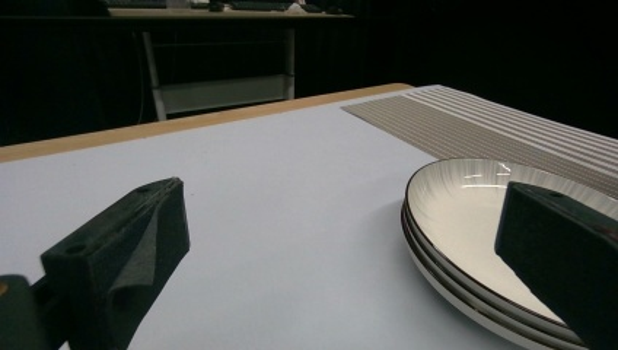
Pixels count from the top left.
Locate any plates and estimate the distance from the camera (millimeters). Not visible? Then just say "n/a".
<465, 212>, 283 mm

I want to know how far point <416, 235> is from point <327, 271>. Report lengths in millimeters.
70 mm.

For this image, determine the depth of point <475, 210>. Report lengths in millimeters.
287 mm.

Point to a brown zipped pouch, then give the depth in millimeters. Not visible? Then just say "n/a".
n/a

